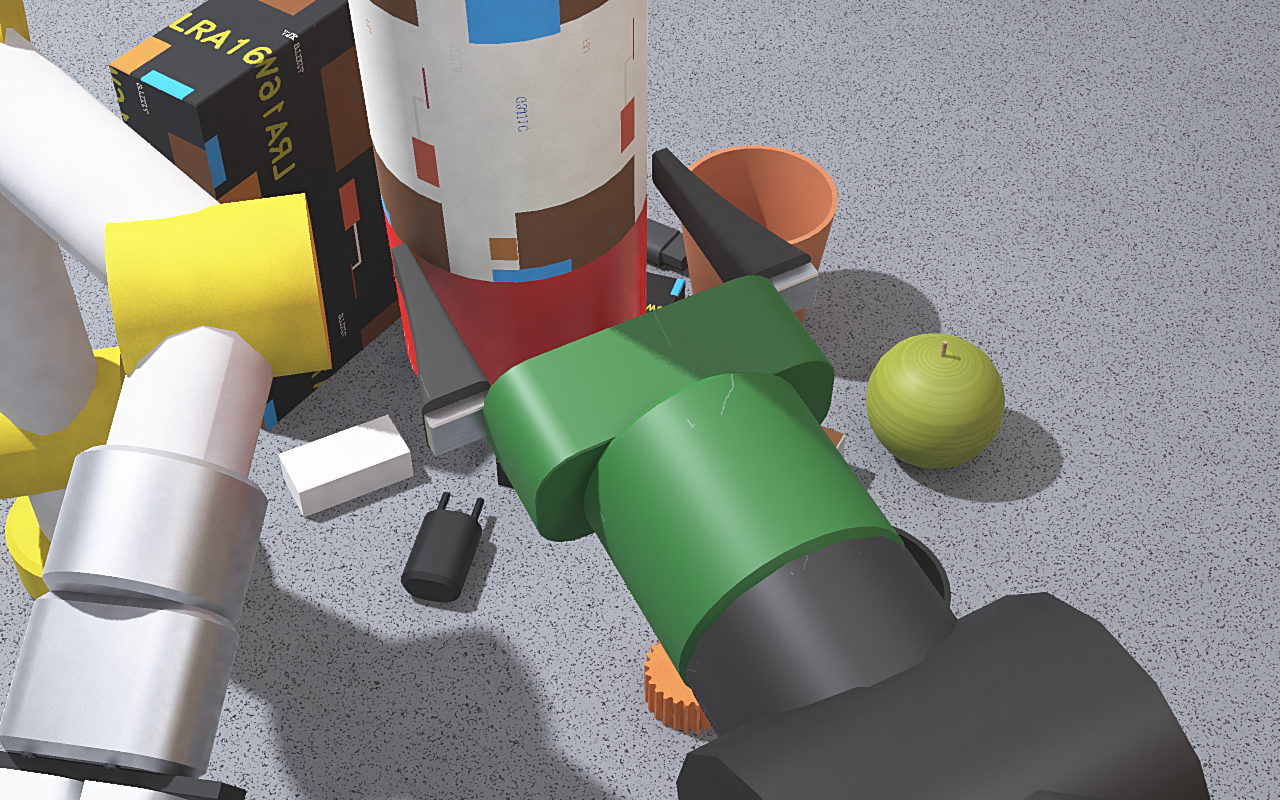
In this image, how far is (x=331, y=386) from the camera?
1025 mm

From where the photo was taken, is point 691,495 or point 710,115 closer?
point 691,495

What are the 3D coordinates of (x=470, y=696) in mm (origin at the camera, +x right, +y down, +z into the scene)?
(-84, 146, 877)

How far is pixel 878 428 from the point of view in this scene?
0.96m

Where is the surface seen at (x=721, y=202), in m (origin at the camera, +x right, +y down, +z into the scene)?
(0.026, -0.064, 0.572)

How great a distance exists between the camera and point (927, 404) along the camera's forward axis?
935 mm

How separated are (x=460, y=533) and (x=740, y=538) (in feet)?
1.55

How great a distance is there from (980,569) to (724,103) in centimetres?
42.3

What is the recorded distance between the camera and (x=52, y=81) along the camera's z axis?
665 mm

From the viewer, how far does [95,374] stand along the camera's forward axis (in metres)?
0.84

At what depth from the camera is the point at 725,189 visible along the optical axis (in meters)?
1.04

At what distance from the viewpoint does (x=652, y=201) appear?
44.95 inches

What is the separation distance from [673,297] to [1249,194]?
16.36 inches

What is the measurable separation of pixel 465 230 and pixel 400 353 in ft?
1.66

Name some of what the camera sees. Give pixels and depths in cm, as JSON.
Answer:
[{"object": "box", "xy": [346, 465], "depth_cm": 95.4}]

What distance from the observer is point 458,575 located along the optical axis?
90.6 cm

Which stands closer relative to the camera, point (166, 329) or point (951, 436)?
point (166, 329)

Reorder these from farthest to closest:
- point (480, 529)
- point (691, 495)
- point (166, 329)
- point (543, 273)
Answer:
1. point (480, 529)
2. point (166, 329)
3. point (543, 273)
4. point (691, 495)
